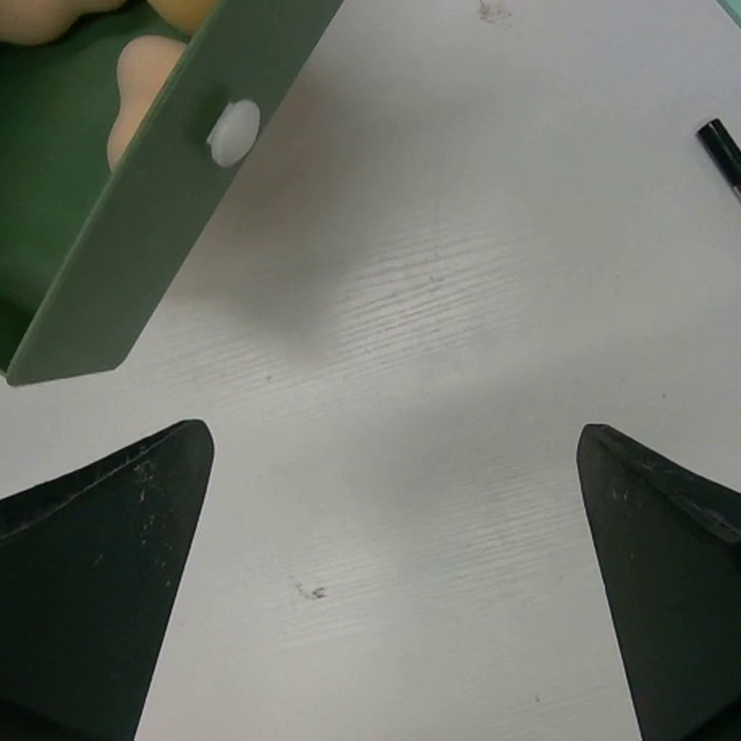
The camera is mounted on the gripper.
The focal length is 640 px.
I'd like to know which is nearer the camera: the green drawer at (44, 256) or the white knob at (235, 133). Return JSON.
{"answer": "white knob"}
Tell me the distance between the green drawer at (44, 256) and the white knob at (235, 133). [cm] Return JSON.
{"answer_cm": 9.1}
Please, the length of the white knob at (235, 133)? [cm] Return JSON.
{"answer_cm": 2.1}
